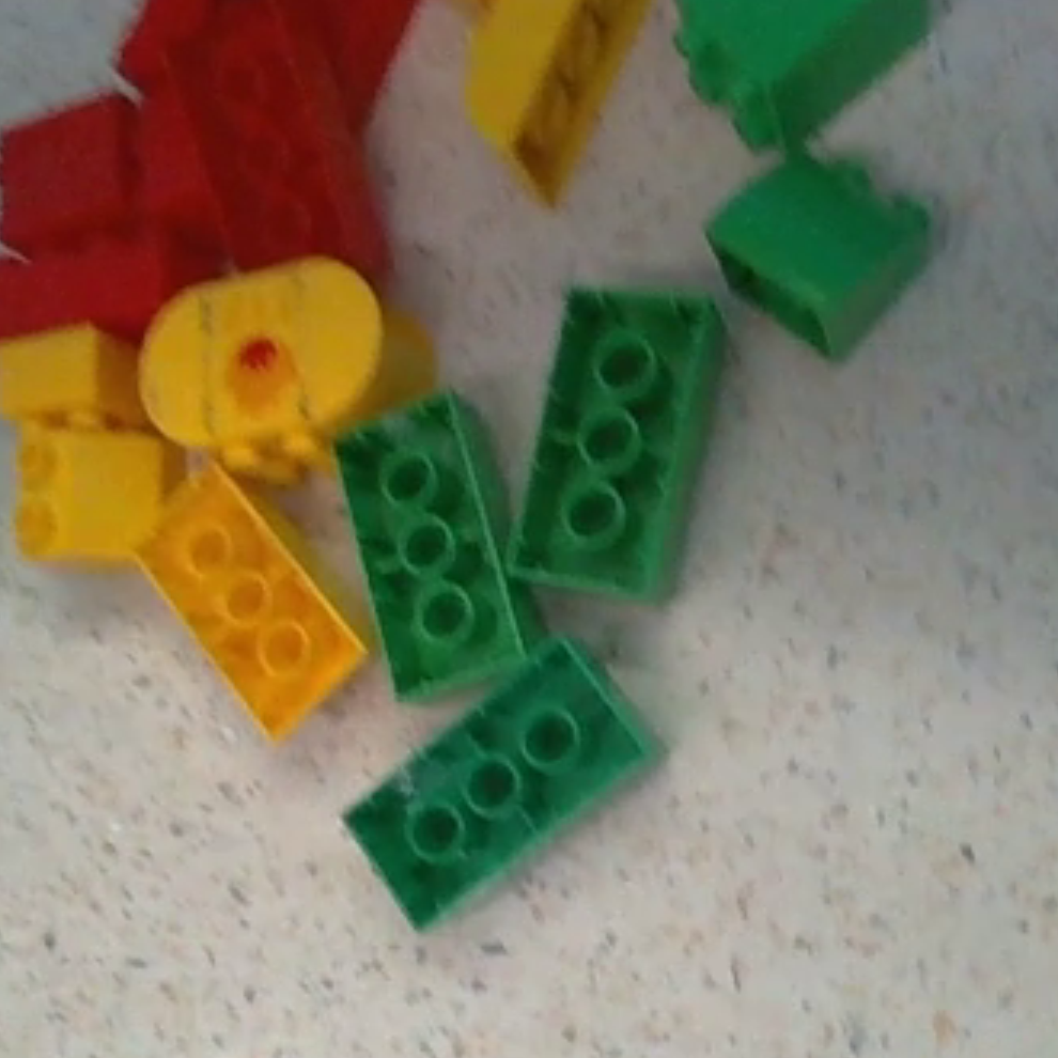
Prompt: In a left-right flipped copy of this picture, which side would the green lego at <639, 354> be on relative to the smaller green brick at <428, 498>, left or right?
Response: Left.

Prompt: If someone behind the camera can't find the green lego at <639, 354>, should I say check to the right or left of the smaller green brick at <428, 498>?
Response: Right.

